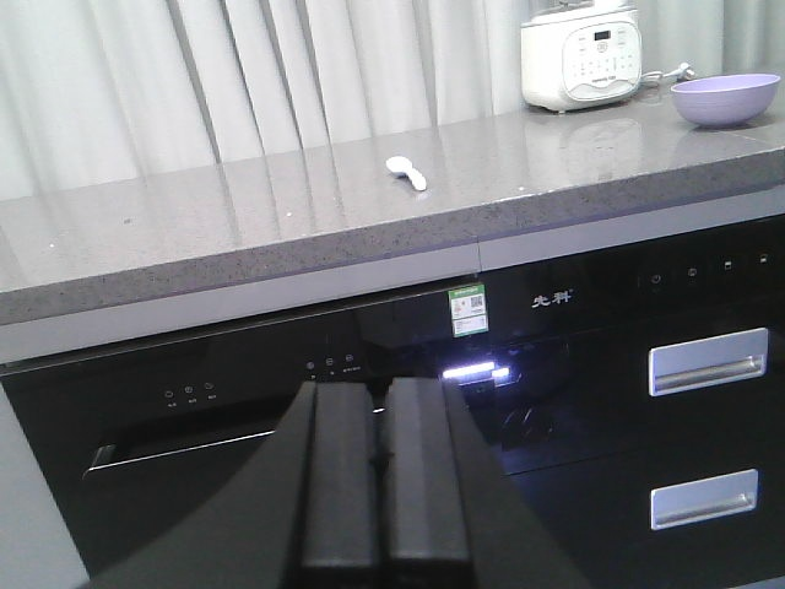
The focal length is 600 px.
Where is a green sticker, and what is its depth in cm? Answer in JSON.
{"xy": [467, 309], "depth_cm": 75.9}
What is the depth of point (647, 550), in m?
0.93
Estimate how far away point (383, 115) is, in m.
1.30
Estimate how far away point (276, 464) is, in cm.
8.8
